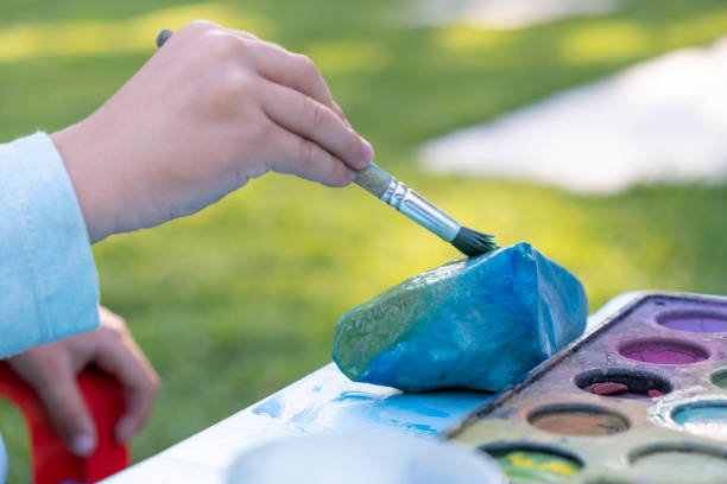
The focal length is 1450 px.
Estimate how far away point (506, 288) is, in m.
0.500
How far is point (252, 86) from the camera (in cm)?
50.4
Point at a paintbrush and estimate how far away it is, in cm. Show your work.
Position in the image: (411, 204)
Opposite edges: (157, 36), (487, 252)
Size in the image = sqrt((487 - 157)**2 + (252 - 36)**2) = 394 px
Actual size ~ 14.3 cm
Depth = focal length * actual size / size in the image = 1450 * 14.3 / 394 = 52.6 cm
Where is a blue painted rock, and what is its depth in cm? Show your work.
Position in the image: (463, 324)
Opposite edges: (333, 355), (585, 293)
Size in the image = sqrt((585 - 333)**2 + (355 - 293)**2) = 260 px
Actual size ~ 9.0 cm
Depth = focal length * actual size / size in the image = 1450 * 9.0 / 260 = 50.2 cm
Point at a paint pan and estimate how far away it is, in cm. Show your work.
Position in the image: (577, 420)
Opposite edges: (528, 416), (627, 424)
Size in the image = sqrt((627 - 528)**2 + (424 - 416)**2) = 99 px
Actual size ~ 3.2 cm
Depth = focal length * actual size / size in the image = 1450 * 3.2 / 99 = 46.9 cm
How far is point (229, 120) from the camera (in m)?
0.503
